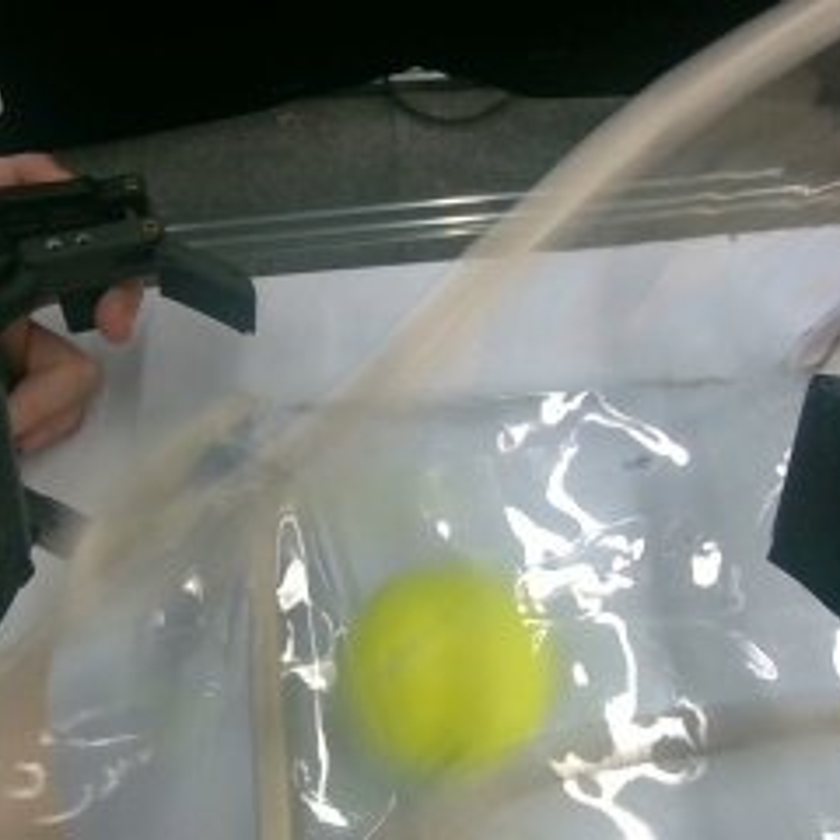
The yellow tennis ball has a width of 77 millimetres.
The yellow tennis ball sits 275 millimetres from the camera.
